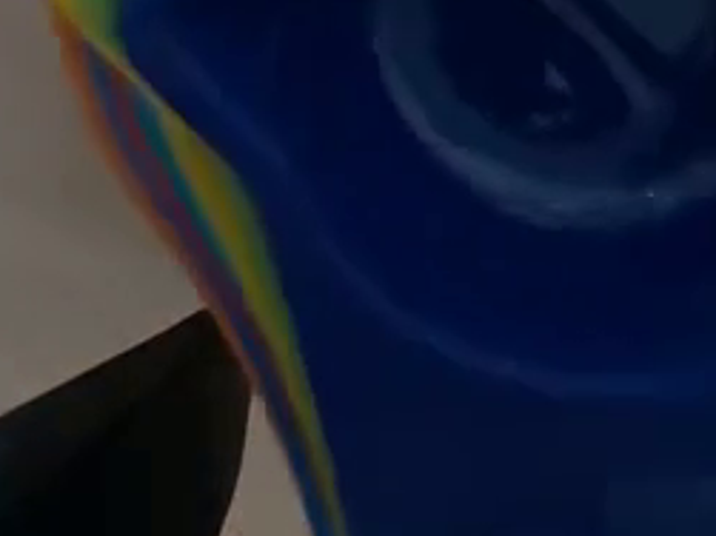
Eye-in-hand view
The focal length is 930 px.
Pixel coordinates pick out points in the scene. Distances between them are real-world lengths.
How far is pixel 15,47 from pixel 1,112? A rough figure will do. 1cm
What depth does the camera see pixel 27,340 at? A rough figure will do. 14cm
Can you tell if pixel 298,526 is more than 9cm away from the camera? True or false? true
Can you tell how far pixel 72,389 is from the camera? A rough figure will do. 8cm
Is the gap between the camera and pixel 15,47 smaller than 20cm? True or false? true
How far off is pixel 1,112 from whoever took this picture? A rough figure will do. 13cm
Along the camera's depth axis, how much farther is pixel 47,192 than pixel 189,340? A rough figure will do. 4cm
